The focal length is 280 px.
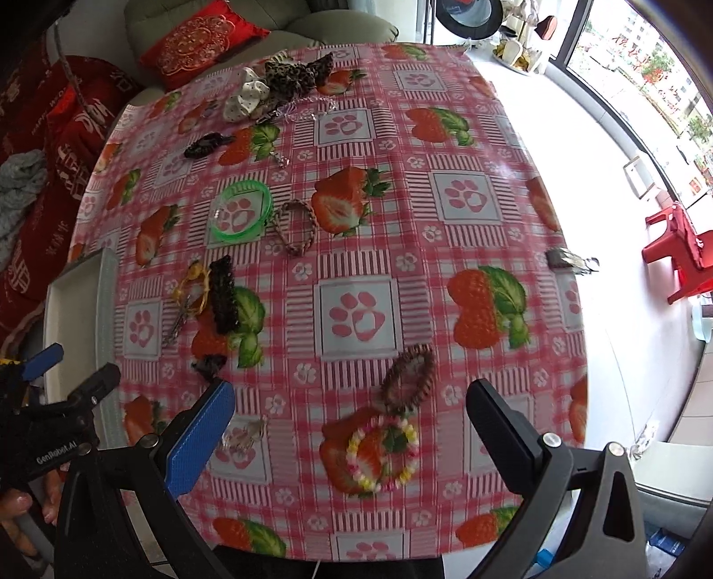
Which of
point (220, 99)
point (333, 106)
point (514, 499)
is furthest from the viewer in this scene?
point (220, 99)

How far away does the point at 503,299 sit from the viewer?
23.3 centimetres

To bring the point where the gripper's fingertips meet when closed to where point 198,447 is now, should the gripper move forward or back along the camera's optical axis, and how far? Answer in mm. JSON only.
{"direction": "back", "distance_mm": 53}

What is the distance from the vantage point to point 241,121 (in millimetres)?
319

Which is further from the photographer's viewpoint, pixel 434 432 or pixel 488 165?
pixel 488 165

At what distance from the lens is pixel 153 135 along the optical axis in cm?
35.0

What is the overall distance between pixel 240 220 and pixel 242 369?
6.25 inches

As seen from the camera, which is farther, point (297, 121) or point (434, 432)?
point (297, 121)

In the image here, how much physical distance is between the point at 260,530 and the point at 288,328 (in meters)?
0.22

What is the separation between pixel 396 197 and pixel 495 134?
0.639 feet

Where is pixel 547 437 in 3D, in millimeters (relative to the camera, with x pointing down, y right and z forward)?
(43, 64, 64)

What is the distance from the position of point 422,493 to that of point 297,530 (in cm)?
12.7

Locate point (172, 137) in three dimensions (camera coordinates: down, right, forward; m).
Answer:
(-0.288, -0.305, 0.335)

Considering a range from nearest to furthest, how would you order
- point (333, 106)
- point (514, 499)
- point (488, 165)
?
1. point (514, 499)
2. point (488, 165)
3. point (333, 106)

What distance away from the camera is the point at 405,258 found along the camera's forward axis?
249 mm

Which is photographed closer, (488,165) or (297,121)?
(488,165)

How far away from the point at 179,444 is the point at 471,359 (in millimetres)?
227

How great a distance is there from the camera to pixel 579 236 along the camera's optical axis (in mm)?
251

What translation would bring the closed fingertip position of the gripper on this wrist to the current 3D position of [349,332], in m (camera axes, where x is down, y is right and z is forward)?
(-0.012, -0.001, 0.108)

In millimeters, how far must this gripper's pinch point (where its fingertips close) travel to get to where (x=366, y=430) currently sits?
111

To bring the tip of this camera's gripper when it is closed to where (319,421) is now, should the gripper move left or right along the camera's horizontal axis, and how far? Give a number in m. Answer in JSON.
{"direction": "left", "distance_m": 0.027}

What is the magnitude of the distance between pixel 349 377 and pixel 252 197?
221 millimetres

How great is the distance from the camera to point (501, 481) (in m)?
0.19

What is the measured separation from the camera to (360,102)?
30.5cm

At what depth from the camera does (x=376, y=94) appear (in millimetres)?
307

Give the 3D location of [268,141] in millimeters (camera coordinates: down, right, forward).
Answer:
(-213, -106, 302)

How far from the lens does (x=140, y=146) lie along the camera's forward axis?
1.138 feet
